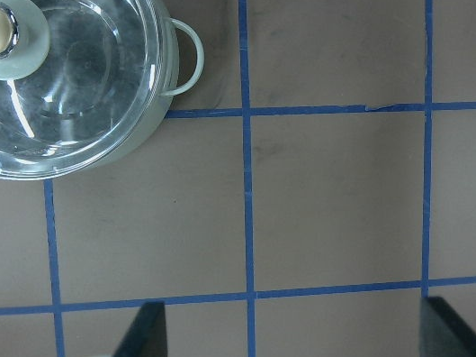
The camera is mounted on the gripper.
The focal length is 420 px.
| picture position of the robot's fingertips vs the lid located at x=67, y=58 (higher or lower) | lower |
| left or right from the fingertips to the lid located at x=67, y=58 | left |
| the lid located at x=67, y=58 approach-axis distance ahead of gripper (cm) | 27.7 |
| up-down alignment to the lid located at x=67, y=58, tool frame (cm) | 13.0 up |
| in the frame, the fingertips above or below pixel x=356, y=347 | above |
